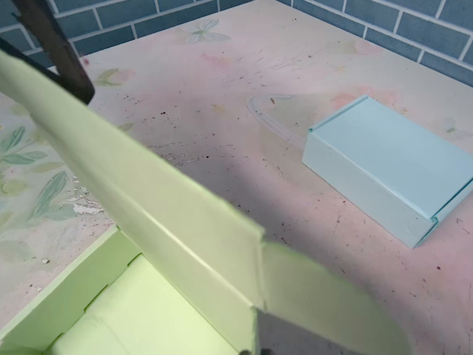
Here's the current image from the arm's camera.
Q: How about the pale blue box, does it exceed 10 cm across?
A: yes
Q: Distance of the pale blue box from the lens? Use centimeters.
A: approximately 26.9 cm
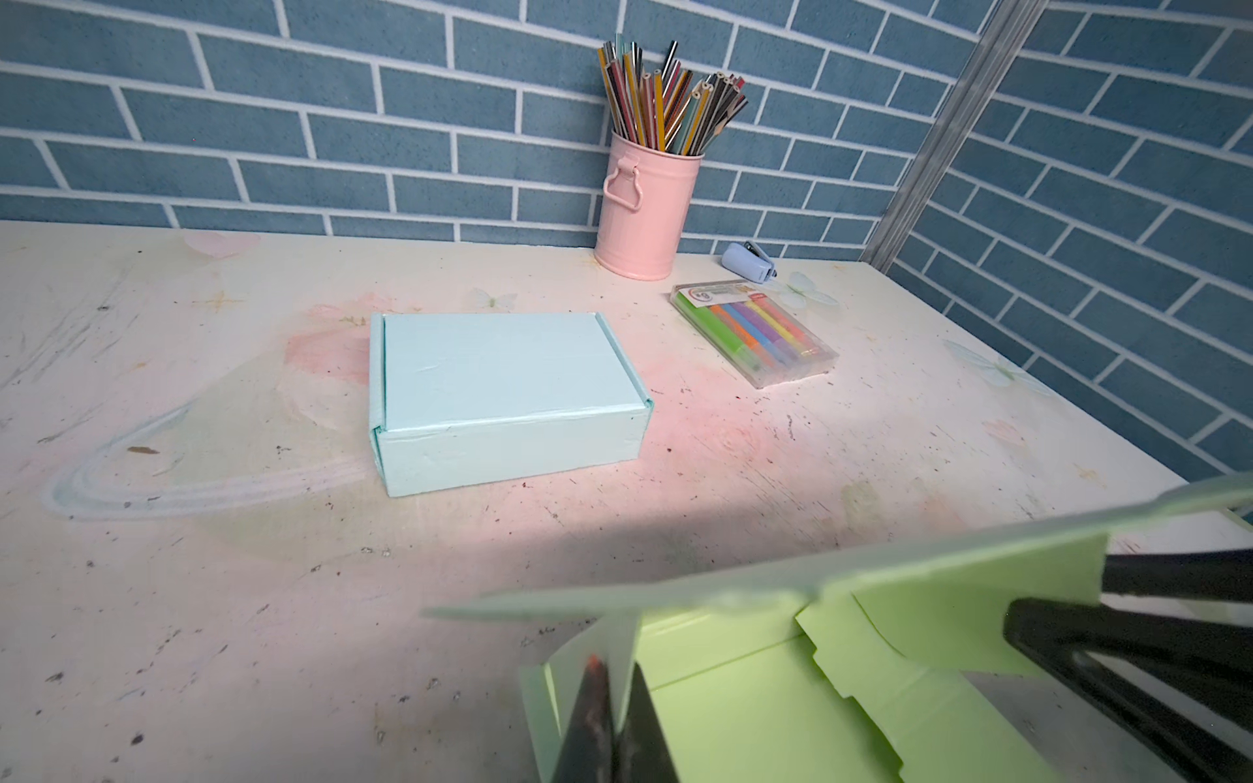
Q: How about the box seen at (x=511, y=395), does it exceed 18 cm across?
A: no
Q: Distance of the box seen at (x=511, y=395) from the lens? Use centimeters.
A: approximately 24.8 cm
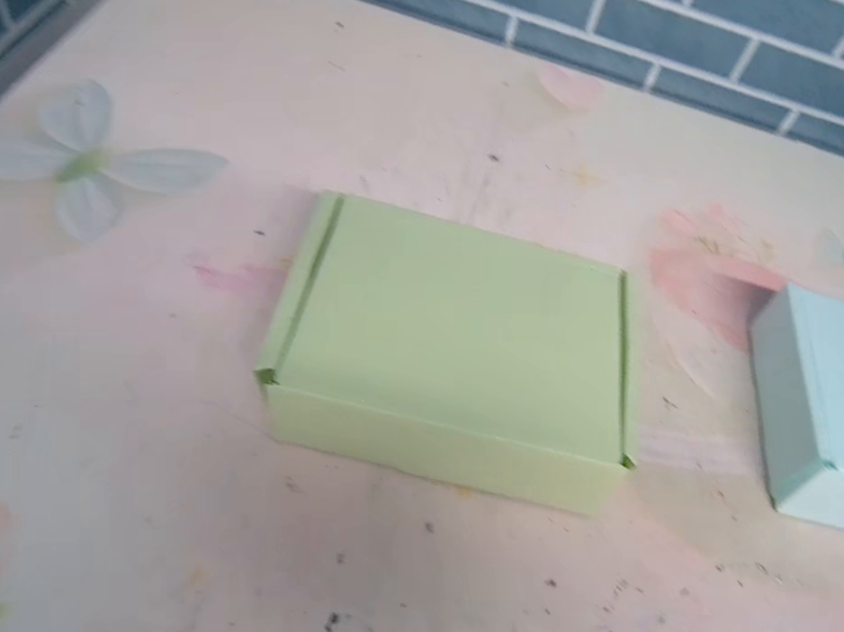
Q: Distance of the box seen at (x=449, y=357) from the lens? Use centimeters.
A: approximately 26.1 cm
